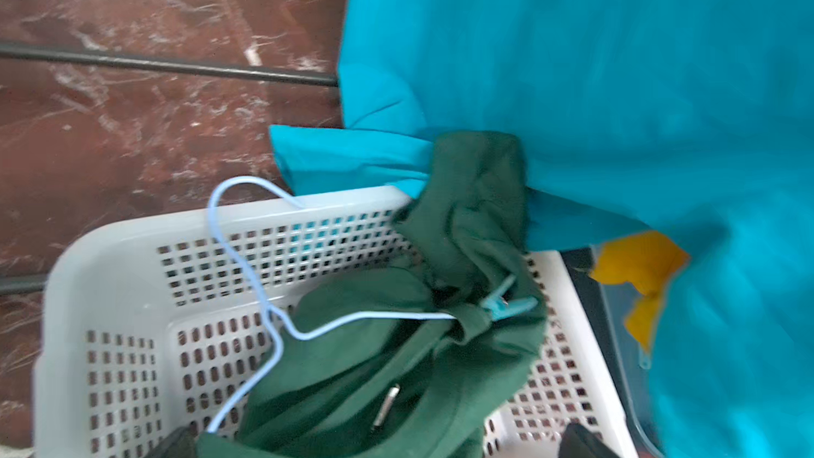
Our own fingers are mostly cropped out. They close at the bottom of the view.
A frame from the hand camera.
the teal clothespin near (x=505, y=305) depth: 0.282 meters
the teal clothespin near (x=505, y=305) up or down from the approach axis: down
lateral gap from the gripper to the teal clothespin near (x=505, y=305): 0.099 meters right
